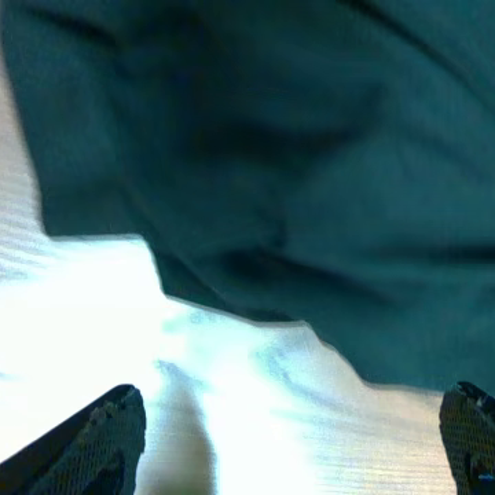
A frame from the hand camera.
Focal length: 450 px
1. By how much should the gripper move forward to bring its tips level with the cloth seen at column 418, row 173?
0.230 m
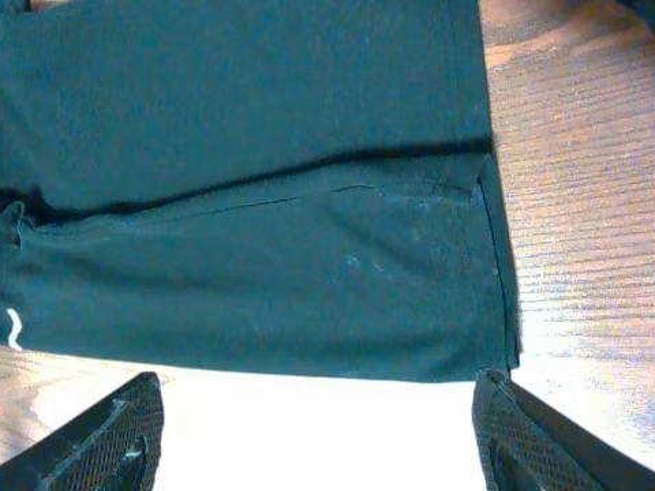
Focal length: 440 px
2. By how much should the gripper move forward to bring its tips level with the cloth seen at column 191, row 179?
0.249 m
